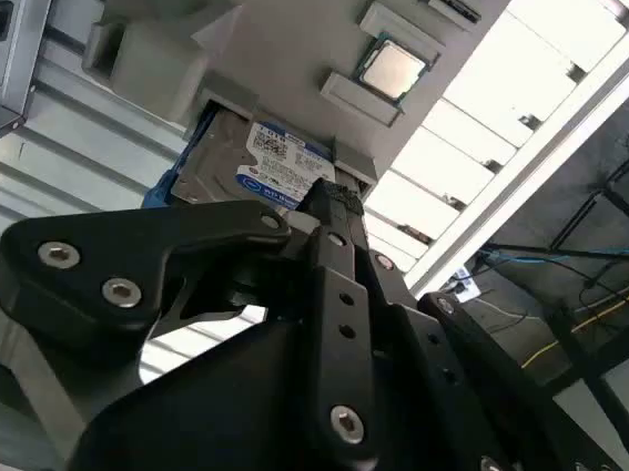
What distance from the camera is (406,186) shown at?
348 mm

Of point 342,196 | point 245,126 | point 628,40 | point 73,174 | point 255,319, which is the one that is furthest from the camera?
point 255,319

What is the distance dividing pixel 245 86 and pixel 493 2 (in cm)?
16.3

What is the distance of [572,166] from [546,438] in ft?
4.411

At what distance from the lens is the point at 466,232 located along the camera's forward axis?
1.223 feet

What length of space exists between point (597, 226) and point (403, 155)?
4.108 feet

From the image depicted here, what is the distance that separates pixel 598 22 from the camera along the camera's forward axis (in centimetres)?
28.5

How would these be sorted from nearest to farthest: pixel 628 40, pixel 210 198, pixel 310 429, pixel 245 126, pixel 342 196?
pixel 310 429 → pixel 342 196 → pixel 210 198 → pixel 245 126 → pixel 628 40

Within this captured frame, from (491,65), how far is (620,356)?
120.3 cm

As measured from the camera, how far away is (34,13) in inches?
10.45

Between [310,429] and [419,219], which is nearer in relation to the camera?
[310,429]

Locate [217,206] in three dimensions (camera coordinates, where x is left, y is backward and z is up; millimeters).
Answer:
(24, -109, 7)

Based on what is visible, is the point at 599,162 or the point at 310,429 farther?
the point at 599,162

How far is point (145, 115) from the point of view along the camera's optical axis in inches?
12.39

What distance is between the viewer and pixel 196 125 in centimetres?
27.3

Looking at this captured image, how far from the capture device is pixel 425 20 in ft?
0.893

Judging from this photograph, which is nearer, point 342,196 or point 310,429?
point 310,429

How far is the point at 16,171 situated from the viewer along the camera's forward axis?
0.338m

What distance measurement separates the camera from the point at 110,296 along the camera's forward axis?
0.228 ft

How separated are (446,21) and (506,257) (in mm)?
1195

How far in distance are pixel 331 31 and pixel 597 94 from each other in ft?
0.631

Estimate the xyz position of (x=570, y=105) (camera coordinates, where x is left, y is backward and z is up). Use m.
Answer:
(-0.181, -0.313, 0.092)

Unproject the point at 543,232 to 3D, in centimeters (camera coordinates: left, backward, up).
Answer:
(-68.8, -133.8, 1.0)
